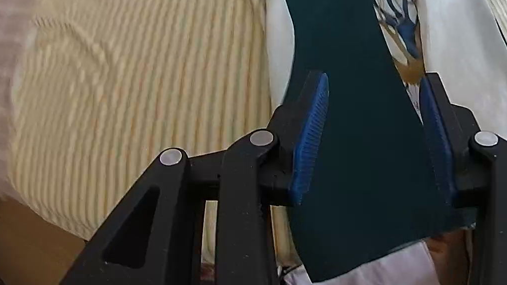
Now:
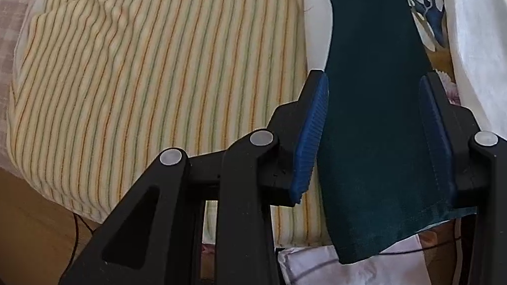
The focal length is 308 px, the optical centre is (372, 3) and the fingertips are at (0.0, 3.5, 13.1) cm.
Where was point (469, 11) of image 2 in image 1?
[446, 19]
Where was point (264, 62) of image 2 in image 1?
[230, 87]
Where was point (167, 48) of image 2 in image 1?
[141, 78]
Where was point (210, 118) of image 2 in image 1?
[181, 142]
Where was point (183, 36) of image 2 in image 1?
[155, 66]
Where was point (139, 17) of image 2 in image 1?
[116, 51]
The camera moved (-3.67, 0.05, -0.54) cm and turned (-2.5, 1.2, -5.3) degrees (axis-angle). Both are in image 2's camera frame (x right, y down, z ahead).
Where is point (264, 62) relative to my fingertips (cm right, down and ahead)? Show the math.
Match in image 1: (230, 87)
Lens distortion: too large to triangulate
Depth by eye ~ 21.4 cm
Right of the camera ~ -7.9 cm
Down from the camera ~ 4.4 cm
From the fingertips = (right, down, depth) - fingertips = (-7.9, 4.4, 21.4) - (0.0, 3.5, 13.1) = (-7.9, 0.9, 8.3) cm
If I closed now, would that point be between the fingertips? no
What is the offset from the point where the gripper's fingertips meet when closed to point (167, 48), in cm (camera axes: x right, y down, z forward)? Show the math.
Match in image 1: (141, 78)
Lens distortion: too large to triangulate
Depth by eye ~ 18.8 cm
Right of the camera ~ -15.1 cm
Down from the camera ~ 3.3 cm
From the fingertips = (right, down, depth) - fingertips = (-15.1, 3.3, 18.8) - (0.0, 3.5, 13.1) = (-15.1, -0.2, 5.7) cm
If I closed now, would that point be between the fingertips? no
